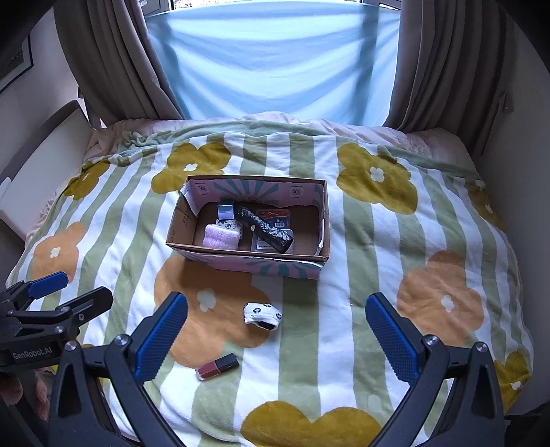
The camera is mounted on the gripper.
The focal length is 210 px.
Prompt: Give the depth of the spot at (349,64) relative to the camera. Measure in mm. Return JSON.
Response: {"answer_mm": 624}

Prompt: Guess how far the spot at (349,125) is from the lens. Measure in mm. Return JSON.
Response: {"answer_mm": 664}

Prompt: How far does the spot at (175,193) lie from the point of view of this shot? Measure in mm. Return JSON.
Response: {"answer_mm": 542}

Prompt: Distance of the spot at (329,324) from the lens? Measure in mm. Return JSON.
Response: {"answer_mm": 362}

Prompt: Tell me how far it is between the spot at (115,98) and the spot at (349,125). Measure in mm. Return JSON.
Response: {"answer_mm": 1141}

